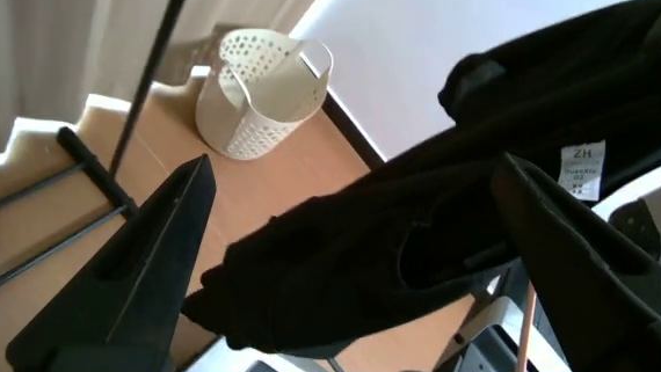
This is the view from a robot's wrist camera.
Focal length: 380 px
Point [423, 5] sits 1.36 m from the camera.
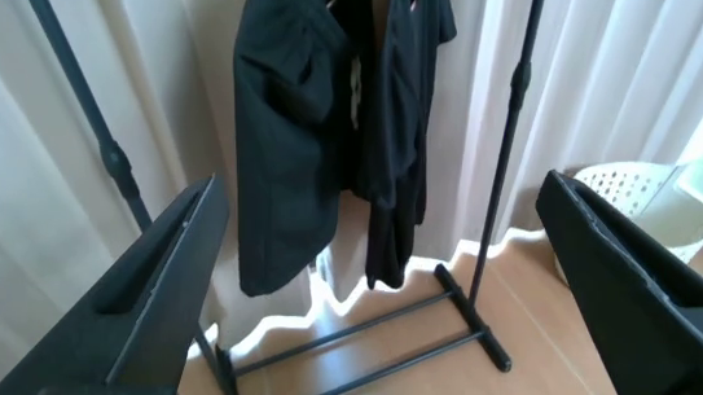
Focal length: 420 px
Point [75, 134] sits 0.80 m from the camera.
